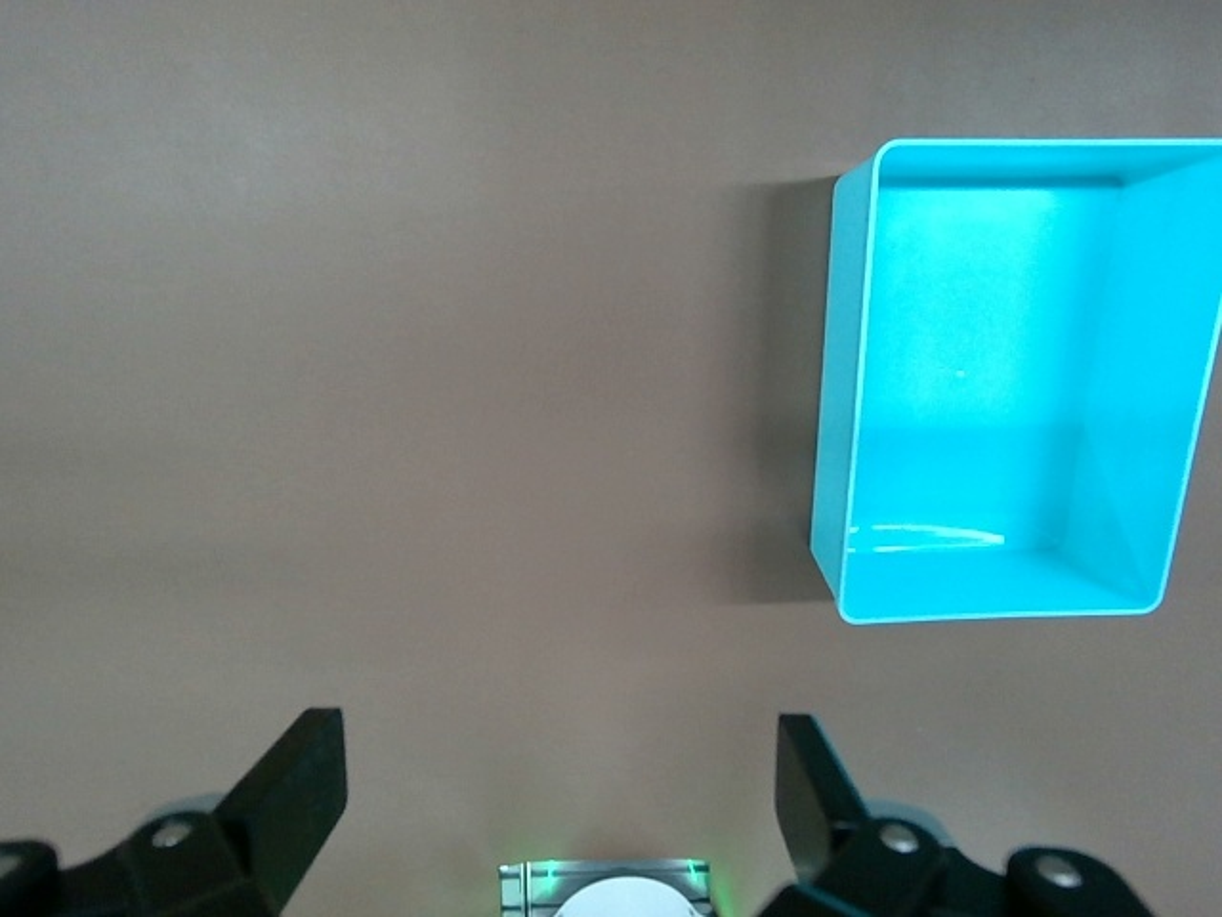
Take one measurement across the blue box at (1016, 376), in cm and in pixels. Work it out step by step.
True size ≈ 31.0 cm
Edges: (1016, 140), (1016, 616)
Size in pixels = 616 − 140 = 476 px
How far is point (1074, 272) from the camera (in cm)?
54.2
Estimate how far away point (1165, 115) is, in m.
0.518
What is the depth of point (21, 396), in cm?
53.2
